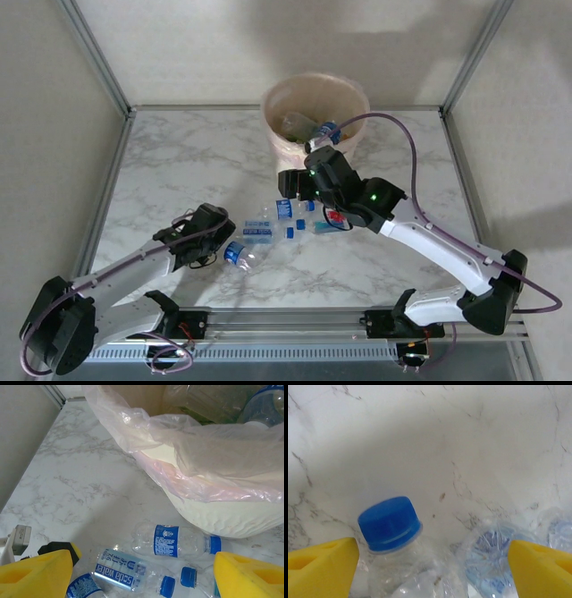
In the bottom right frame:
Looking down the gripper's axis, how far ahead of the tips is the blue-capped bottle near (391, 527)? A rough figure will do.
1 centimetre
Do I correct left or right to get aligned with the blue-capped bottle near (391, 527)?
left
